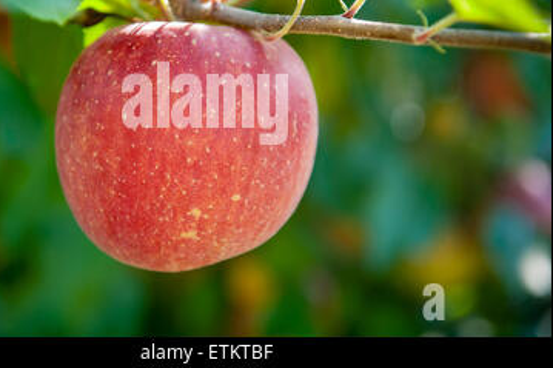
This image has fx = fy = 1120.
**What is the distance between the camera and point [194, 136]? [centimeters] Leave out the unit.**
33.7

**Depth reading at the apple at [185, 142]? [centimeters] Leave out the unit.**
33.7

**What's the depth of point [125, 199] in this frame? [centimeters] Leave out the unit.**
34.3

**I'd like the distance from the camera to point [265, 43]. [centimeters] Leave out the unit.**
35.2

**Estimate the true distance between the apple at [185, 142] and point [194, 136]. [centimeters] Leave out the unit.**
0.3

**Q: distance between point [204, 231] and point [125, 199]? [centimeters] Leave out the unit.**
2.6

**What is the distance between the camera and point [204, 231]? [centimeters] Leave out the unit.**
34.5

